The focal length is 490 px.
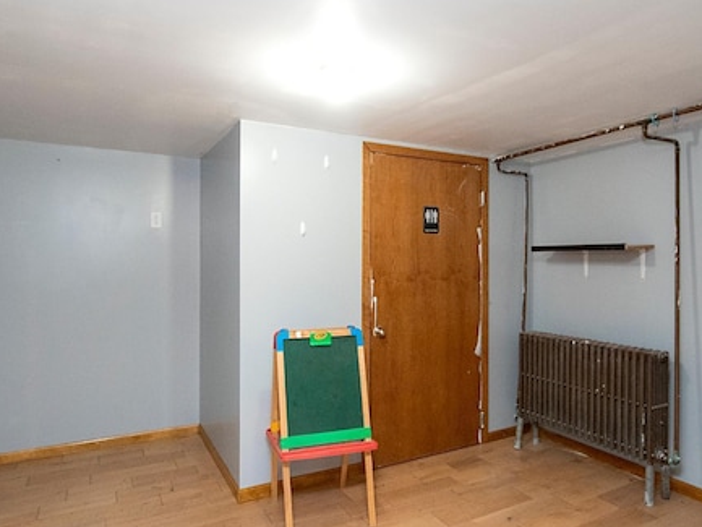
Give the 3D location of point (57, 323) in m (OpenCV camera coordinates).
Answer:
(-2.16, 0.44, 3.82)

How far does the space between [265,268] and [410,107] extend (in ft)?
4.21

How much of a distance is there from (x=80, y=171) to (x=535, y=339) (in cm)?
364

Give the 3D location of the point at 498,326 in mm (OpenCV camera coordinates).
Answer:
(1197, 509, 3907)

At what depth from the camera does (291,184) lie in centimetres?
315

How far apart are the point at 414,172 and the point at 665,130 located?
5.33ft

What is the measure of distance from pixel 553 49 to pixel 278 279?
198cm

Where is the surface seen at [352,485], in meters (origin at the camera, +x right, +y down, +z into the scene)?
(0.02, 1.43, 3.19)

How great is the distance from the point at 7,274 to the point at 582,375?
4.08m

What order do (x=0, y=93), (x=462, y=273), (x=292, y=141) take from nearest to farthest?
(x=0, y=93)
(x=292, y=141)
(x=462, y=273)

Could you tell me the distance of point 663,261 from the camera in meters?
3.00

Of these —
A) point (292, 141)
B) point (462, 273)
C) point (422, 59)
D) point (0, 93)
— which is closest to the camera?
point (422, 59)

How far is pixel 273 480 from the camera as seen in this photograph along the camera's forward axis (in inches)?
118

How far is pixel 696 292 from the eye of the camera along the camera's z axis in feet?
9.25

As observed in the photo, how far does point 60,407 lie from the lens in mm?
3826

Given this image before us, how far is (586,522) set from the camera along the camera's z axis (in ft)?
8.58

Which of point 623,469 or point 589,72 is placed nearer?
point 589,72

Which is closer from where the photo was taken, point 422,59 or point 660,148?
point 422,59

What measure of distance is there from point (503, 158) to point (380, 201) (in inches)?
45.8

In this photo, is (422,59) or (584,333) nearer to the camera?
(422,59)

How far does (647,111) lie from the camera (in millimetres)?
2707

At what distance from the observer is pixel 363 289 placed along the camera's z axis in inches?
134

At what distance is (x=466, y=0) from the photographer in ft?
5.15
